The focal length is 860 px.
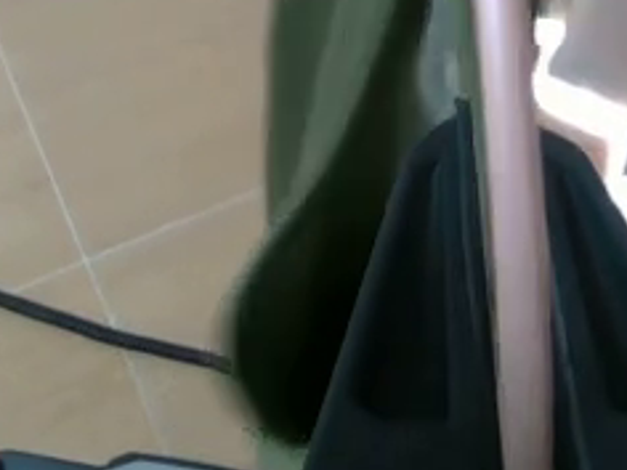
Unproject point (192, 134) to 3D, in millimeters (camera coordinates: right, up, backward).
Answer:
(-176, 152, -1322)

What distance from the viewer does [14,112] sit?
4.458 ft

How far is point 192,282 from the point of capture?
1.206m

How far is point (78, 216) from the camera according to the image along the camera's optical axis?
1.266m

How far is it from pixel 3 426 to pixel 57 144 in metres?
0.416

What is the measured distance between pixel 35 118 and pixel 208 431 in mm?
562

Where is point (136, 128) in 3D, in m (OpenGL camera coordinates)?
(-0.259, 0.160, -1.330)

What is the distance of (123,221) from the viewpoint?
4.122ft

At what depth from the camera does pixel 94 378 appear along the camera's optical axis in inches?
45.35

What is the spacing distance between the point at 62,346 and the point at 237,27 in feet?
1.872

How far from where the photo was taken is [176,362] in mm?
1154

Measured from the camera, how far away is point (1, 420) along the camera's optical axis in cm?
113.5

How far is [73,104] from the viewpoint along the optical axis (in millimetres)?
1359

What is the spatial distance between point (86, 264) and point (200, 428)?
0.944 ft

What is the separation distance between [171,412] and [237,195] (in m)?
0.320

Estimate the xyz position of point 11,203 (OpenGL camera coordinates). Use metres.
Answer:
(-0.420, 0.047, -1.281)

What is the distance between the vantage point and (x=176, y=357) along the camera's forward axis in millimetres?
1157
